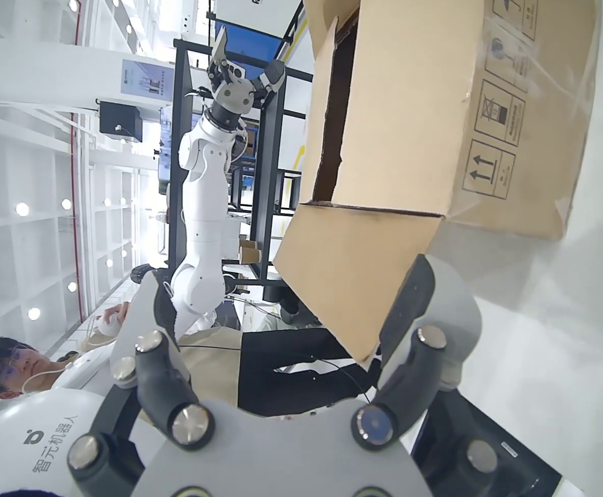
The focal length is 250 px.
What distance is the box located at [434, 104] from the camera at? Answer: 0.18 m
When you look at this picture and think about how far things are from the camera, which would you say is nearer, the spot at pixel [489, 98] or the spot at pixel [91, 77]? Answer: The spot at pixel [489, 98]
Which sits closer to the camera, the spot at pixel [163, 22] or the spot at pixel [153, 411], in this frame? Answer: The spot at pixel [153, 411]
